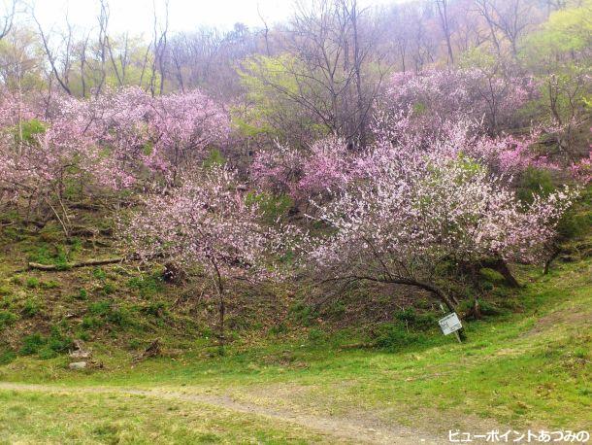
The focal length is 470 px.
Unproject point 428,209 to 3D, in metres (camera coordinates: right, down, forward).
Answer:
(3.81, -0.38, 13.59)

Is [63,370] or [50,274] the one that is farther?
[50,274]

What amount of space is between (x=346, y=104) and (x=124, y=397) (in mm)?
20560

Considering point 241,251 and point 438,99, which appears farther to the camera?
point 438,99

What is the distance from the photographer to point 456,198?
13500 millimetres

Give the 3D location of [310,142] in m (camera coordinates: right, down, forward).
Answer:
(0.74, -4.24, 25.02)

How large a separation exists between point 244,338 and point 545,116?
72.1ft

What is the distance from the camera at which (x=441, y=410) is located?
7516mm

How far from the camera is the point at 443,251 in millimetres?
13672

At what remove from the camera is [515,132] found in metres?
26.8

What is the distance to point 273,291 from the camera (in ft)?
61.0

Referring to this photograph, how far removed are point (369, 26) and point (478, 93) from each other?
15.0 meters

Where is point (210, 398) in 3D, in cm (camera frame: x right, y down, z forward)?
(-177, 363, 975)

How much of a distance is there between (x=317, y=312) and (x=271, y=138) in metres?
13.3

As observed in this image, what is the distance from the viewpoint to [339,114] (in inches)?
1038

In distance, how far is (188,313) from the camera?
54.9ft

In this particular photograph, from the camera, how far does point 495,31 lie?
4394 centimetres

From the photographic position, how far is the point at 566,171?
22.7 meters

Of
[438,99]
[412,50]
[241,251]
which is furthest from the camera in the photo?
[412,50]

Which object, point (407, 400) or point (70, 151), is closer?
point (407, 400)

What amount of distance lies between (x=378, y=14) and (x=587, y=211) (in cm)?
3466

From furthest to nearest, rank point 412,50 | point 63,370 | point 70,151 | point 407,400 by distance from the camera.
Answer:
1. point 412,50
2. point 70,151
3. point 63,370
4. point 407,400

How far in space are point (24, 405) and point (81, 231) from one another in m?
12.9
